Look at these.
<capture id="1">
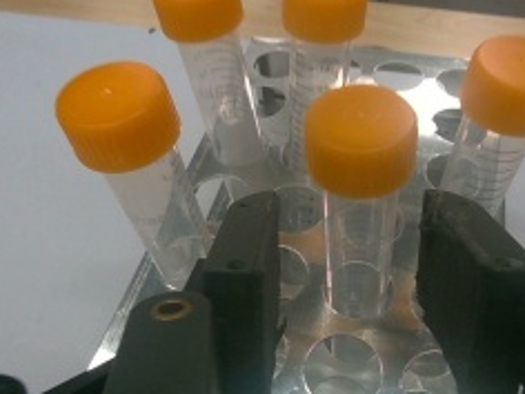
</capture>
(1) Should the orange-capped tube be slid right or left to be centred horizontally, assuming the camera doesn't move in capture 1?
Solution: left
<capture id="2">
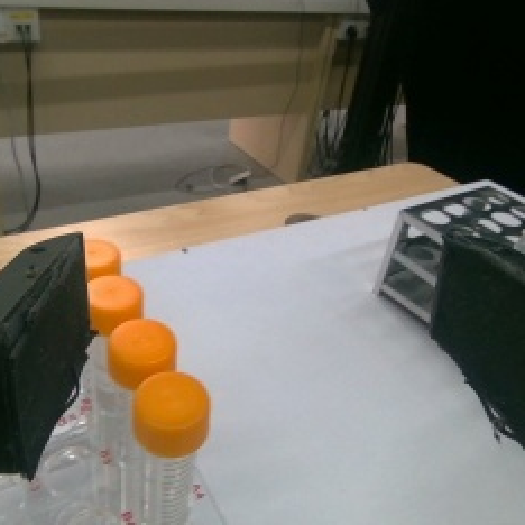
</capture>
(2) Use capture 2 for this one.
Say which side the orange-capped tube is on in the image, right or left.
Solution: left
